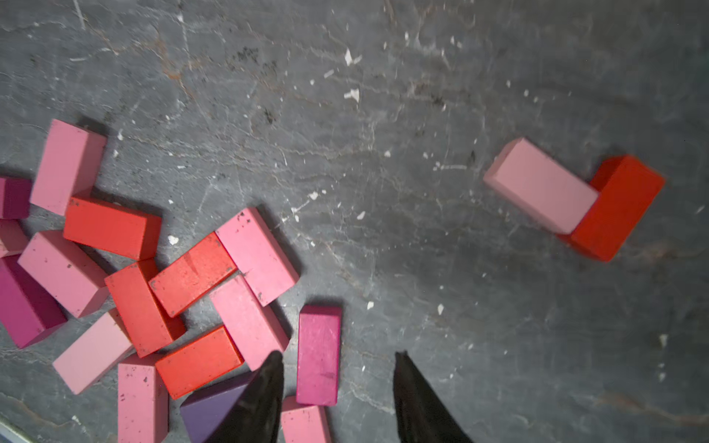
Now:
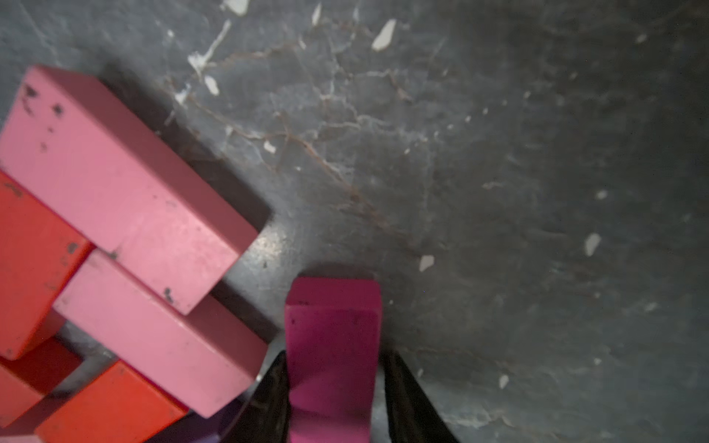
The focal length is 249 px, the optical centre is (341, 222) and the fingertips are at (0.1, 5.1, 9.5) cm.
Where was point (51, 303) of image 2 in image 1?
[207, 292]
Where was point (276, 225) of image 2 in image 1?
[307, 275]
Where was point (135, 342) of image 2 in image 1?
[235, 317]
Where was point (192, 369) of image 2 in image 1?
[255, 336]
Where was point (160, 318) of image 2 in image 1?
[250, 307]
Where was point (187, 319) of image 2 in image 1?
[262, 309]
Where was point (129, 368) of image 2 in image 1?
[225, 331]
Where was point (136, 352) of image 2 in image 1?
[233, 322]
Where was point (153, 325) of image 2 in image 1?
[247, 309]
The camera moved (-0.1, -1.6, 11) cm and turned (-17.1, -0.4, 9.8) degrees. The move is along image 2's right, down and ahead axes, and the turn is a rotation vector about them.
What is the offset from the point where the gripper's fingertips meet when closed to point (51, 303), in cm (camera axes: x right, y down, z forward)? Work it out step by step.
In image 1: (207, 292)
Lens distortion: small
Corrected for the turn = (207, 292) rotated by (17.1, 0.4, -9.8) degrees = (223, 236)
Parallax in x = 223 - 51 = 172 px
Pixels from centre = 223 - 341 = -118 px
Depth = (focal length * move right - pixels from centre * move ahead) / parallax = (249 * (-0.1) - (-118) * 11) / 172 = (-24.9 - (-1298)) / 172 = 1273.1 / 172 = 7.4 cm
Right of the camera = (x - centre x) * depth / focal length = (51 - 341) * 7.4 / 249 = -8.6 cm
Down from the camera = (y - centre y) * depth / focal length = (303 - 222) * 7.4 / 249 = 2.4 cm
From the fingertips = (right, down, depth) - fingertips = (-8.6, 2.4, 7.4) - (0.1, 5.1, 9.5) = (-8.7, -2.7, -2.1) cm
Would closing now pinch that exact spot? no
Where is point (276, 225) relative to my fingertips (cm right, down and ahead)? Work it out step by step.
In image 1: (307, 275)
Lens distortion: small, but non-square pixels can throw off triangulation
Depth ~ 8.1 cm
Right of the camera = (x - centre x) * depth / focal length = (276 - 341) * 8.1 / 249 = -2.1 cm
Down from the camera = (y - centre y) * depth / focal length = (225 - 222) * 8.1 / 249 = 0.1 cm
From the fingertips = (right, down, depth) - fingertips = (-2.1, 0.1, 8.1) - (0.1, 5.1, 9.5) = (-2.2, -5.0, -1.4) cm
Would closing now pinch that exact spot? no
